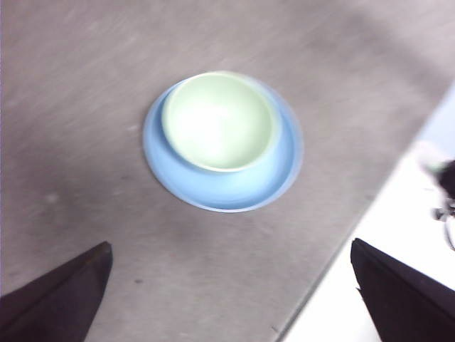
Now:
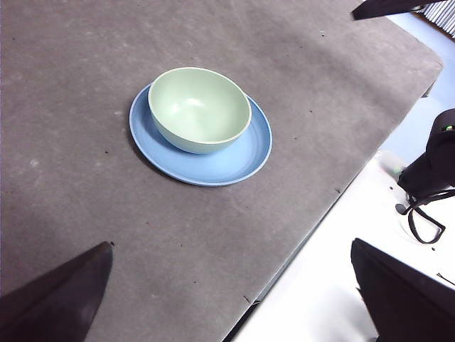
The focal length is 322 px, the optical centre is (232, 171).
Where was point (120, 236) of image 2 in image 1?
[144, 273]
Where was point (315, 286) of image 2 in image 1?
[344, 309]
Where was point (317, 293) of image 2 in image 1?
[346, 317]
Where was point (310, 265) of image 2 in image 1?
[339, 287]
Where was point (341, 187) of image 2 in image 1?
[373, 193]
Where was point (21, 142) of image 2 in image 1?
[37, 174]
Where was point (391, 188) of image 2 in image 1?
[428, 189]
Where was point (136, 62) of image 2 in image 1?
[146, 60]
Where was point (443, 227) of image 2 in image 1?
out of view
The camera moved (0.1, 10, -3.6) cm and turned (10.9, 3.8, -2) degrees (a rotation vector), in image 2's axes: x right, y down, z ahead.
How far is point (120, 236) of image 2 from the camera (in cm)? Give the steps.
In image 1: (144, 273)
Lens distortion: small
With the camera's turn undone = (144, 273) rotated by (-10.9, -3.8, 2) degrees = (107, 345)
Shift in y = 345 - 236 = 109 px
Pixels from centre = 345 - 171 = 174 px
Depth = (focal length × move down - pixels from centre × move ahead) / shift = (322 × 10 - 174 × (-3.6)) / 109 = (3220 - (-626.4)) / 109 = 3846.4 / 109 = 35.3 cm
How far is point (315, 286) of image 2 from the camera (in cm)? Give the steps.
In image 1: (344, 309)
Lens distortion: small
With the camera's turn undone = (344, 309) rotated by (-10.9, -3.8, 2) degrees = (325, 389)
Shift in y = 389 - 286 = 103 px
Pixels from centre = 389 - 171 = 218 px
Depth = (focal length × move down - pixels from centre × move ahead) / shift = (322 × 10 - 218 × (-3.6)) / 103 = (3220 - (-784.8)) / 103 = 4004.8 / 103 = 38.9 cm
